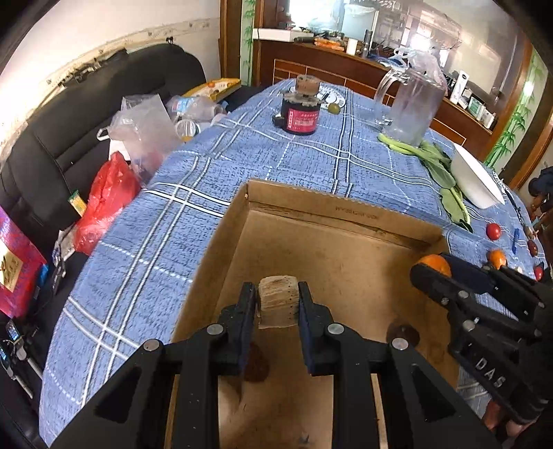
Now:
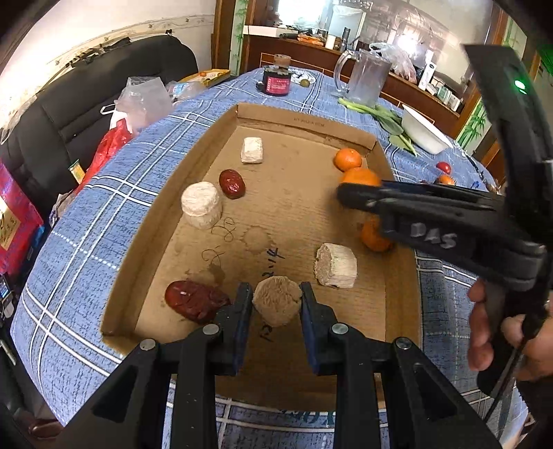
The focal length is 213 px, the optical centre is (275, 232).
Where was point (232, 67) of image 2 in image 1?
[243, 75]
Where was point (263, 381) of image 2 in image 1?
out of view
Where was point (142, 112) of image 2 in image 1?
[137, 141]
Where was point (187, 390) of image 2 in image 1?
on the gripper
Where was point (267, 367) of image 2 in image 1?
out of view
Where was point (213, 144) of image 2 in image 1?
[214, 276]
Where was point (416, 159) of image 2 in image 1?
[471, 234]
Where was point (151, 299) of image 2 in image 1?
out of view
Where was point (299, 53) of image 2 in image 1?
[317, 59]
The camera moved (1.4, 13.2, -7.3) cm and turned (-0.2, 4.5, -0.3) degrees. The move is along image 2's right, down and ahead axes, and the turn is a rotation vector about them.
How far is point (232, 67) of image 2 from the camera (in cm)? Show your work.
In image 1: (243, 75)
Lens distortion: too large to triangulate
Estimated depth: about 114.0 cm
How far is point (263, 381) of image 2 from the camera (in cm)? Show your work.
In image 1: out of view, so can't triangulate
Estimated depth: about 11.7 cm
